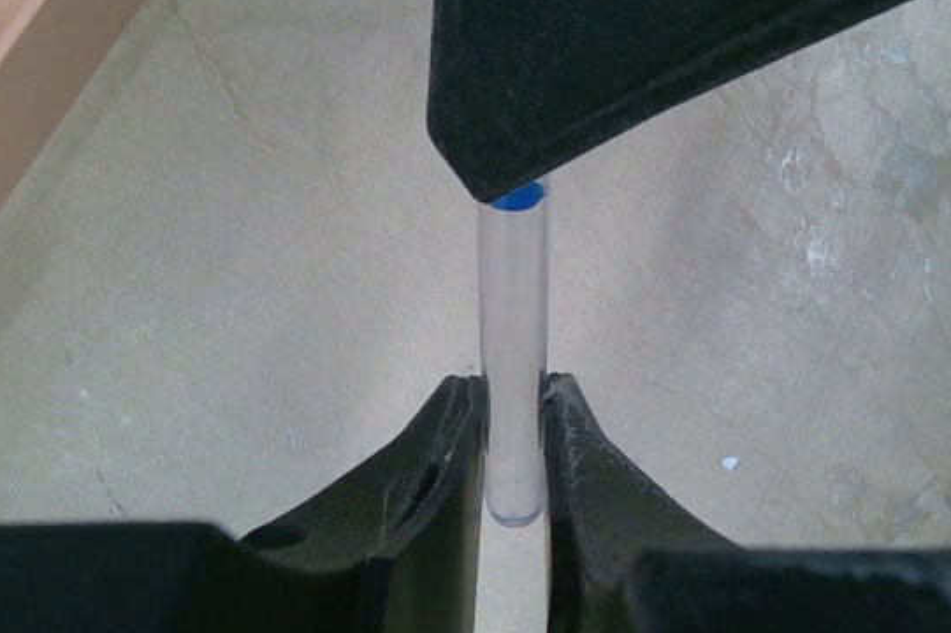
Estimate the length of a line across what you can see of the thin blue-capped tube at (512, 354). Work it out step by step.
Actual span: about 1.2 cm
Endpoints: (480, 354), (545, 354)
Span in pixels = 545 - 480 = 65 px
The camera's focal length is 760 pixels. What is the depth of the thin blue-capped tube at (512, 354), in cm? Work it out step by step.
Distance = focal length * actual span / span in pixels = 760 * 1.2 / 65 = 14.0 cm
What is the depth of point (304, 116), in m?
0.25
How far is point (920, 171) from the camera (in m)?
0.28
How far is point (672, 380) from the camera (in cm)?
26.8
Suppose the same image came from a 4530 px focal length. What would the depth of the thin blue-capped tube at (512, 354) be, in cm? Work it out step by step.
Distance = focal length * actual span / span in pixels = 4530 * 1.2 / 65 = 83.6 cm
